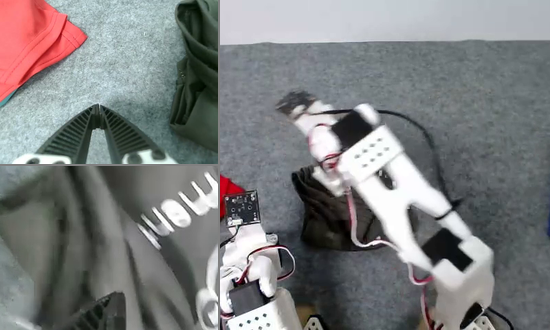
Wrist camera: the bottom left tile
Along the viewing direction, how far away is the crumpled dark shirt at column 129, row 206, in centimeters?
Roughly 21.2 cm.
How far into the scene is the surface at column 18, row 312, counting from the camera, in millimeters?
That's 244 mm.
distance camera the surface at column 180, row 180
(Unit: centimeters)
Somewhere near 20.4 cm.
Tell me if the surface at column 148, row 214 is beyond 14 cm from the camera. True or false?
True
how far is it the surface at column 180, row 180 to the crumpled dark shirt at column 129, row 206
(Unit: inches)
It comes to 1.3 in.
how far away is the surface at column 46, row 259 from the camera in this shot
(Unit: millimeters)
Looks like 223 mm.
